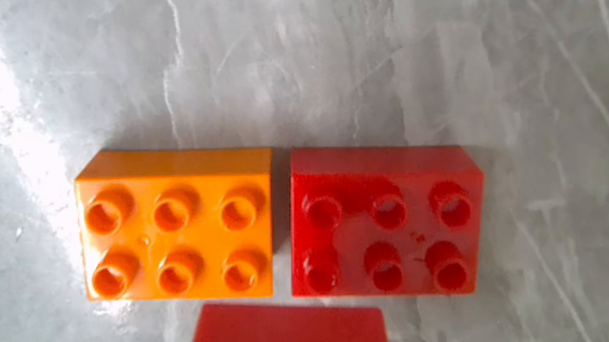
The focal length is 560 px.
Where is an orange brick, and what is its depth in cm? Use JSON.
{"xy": [173, 207], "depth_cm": 13.8}
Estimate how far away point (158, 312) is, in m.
0.168
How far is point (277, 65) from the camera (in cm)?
15.0
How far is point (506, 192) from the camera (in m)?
0.161
